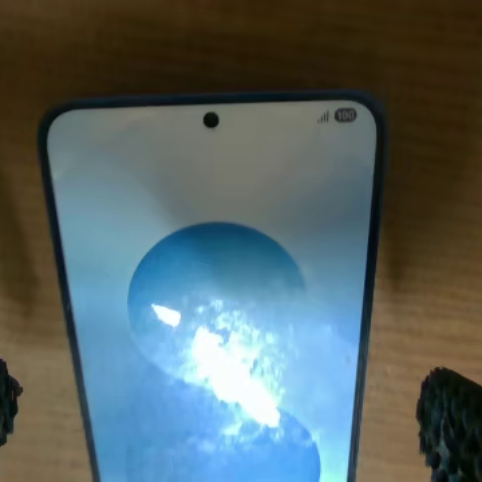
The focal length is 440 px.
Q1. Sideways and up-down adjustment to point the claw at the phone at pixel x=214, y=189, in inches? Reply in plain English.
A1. 0.0 in right and 1.6 in up to line up with the phone at pixel x=214, y=189.

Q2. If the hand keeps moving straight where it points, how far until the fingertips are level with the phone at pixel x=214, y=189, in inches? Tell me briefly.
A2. 0.8 in forward.

